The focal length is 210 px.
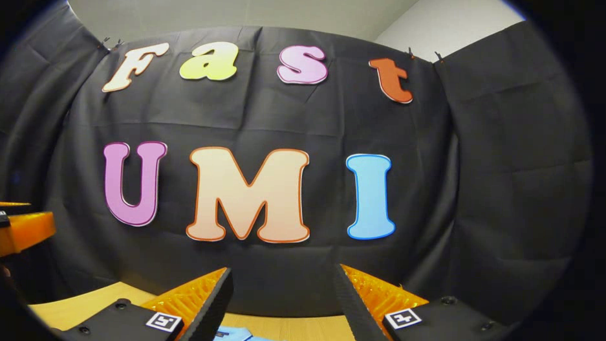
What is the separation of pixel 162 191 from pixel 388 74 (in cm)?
106.6

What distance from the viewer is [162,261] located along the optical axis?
0.49 m

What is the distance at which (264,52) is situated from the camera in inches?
28.52

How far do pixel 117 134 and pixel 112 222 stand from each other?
1.096 ft

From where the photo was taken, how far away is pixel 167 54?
59.5cm

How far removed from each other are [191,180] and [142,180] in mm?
167

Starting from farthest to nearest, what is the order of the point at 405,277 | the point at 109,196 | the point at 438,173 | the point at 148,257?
the point at 438,173, the point at 405,277, the point at 148,257, the point at 109,196

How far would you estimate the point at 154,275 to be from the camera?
473 mm

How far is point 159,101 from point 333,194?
2.289ft

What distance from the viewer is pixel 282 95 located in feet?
2.24

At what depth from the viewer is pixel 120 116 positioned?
481mm

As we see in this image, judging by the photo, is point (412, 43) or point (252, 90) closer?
point (252, 90)

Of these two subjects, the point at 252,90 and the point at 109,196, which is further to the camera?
the point at 252,90

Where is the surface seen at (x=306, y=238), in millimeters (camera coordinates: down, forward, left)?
(222, 568, -14)

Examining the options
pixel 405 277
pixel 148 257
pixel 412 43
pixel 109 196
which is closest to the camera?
pixel 109 196

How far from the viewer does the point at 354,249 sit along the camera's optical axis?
1.911 ft

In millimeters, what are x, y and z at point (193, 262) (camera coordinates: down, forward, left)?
(318, 505, 327)

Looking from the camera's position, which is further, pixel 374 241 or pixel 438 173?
pixel 438 173

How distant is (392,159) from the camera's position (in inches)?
26.82

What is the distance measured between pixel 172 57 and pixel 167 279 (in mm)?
974

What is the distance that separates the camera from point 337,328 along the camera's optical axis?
463 mm

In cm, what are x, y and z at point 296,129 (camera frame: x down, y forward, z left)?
(-15.2, 65.6, 1.9)

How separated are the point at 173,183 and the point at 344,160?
1.759 feet
